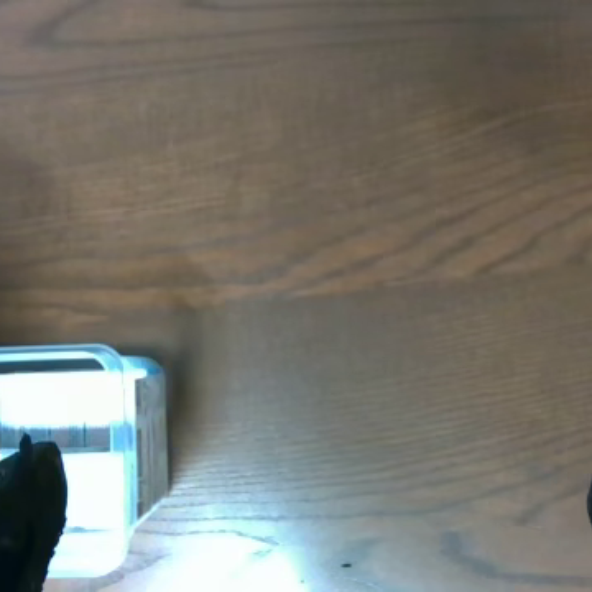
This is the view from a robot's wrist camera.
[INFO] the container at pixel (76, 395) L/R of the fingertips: Left
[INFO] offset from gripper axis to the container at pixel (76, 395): 179 millimeters to the left / 151 millimeters down
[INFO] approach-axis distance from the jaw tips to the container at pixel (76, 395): 241 millimeters
